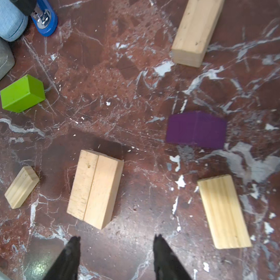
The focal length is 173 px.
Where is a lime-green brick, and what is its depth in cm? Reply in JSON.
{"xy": [23, 93], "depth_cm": 25.1}
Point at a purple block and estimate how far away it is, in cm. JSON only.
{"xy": [195, 130], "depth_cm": 16.0}
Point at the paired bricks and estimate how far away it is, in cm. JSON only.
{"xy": [95, 188], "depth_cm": 19.9}
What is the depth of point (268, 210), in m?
0.161
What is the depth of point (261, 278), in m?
0.160
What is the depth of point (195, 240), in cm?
18.3
